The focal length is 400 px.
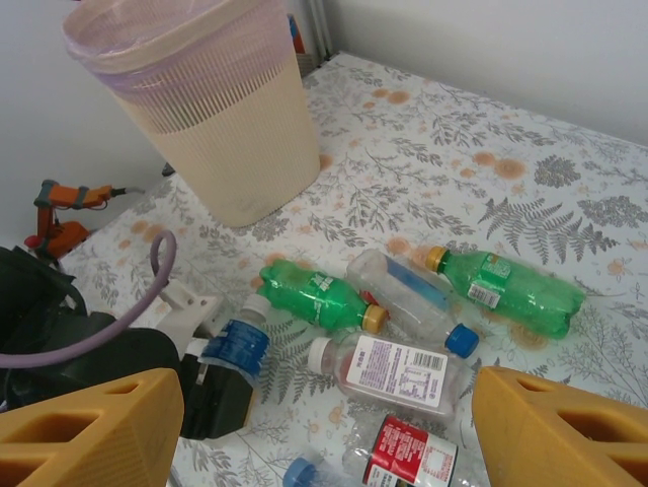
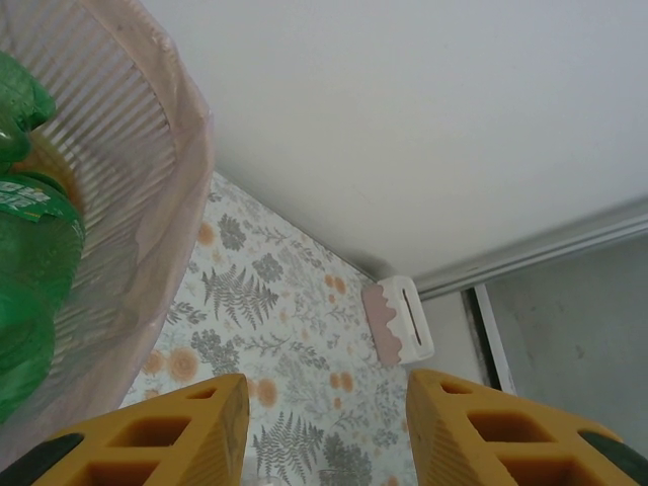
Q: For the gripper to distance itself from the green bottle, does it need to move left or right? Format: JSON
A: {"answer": "right"}
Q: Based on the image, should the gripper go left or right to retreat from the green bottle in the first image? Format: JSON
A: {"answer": "left"}
